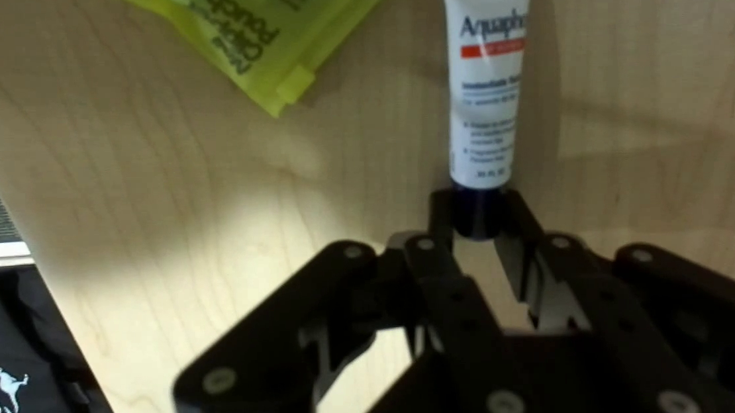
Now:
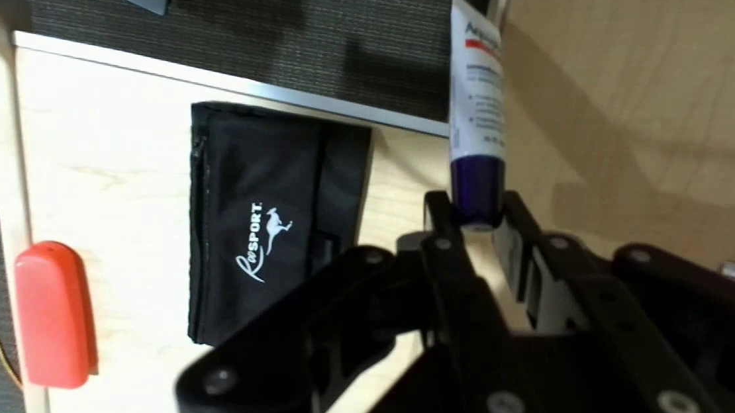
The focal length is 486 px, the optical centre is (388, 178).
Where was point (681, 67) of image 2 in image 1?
[238, 191]
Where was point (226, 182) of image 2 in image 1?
out of view
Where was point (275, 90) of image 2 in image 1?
out of view
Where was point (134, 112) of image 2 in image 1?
out of view
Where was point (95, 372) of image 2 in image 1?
out of view
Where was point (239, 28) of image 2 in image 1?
hidden
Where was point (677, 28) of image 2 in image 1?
[206, 156]
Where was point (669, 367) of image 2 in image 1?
on the gripper
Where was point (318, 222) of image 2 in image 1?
[62, 362]
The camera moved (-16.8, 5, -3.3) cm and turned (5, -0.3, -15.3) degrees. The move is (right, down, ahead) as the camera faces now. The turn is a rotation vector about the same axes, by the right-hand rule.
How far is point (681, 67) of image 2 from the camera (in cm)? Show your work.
In image 1: (238, 191)
Lens distortion: small
With the camera's turn undone = (238, 191) rotated by (-5, 0.3, 15.3) degrees = (237, 193)
Shift in x = 237 - 681 = -444 px
Pixels from centre = 237 - 388 = -151 px
Depth = (focal length * move right - pixels from centre * move ahead) / shift = (486 * (-16.8) - (-151) * (-3.3)) / (-444) = (-8164.8 - 498.3) / (-444) = -8663.1 / (-444) = 19.5 cm
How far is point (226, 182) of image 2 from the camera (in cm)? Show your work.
In image 1: out of view, so can't triangulate
Estimated depth: about 28.1 cm
